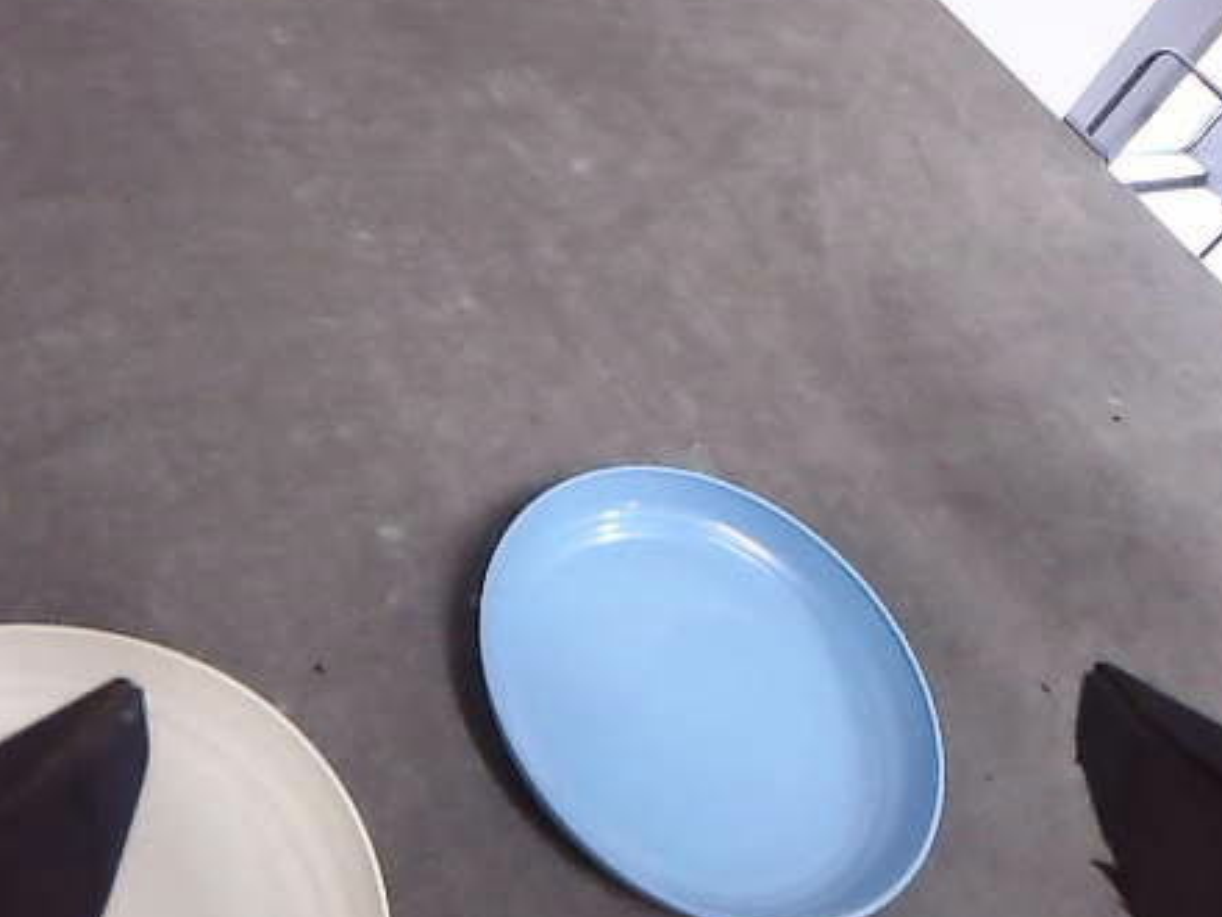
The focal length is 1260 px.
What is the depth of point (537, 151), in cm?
71.4
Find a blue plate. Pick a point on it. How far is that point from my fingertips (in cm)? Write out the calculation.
Where the fingertips would meet: at (628, 707), depth ≈ 12.3 cm
Blue plate: at (709, 696), depth ≈ 49.7 cm
Forward = object depth - fingertip depth = 49.7 - 12.3 = 37.4 cm
Right of the fingertips ≈ 3.5 cm
Down from the fingertips ≈ 8.6 cm
Straight-line distance = √(forward² + right² + down²) = √(37.4² + 3.5² + 8.6²) = 38.5 cm
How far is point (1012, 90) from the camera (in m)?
1.08
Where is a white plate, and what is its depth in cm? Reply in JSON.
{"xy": [240, 876], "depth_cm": 38.5}
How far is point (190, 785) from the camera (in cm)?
39.4
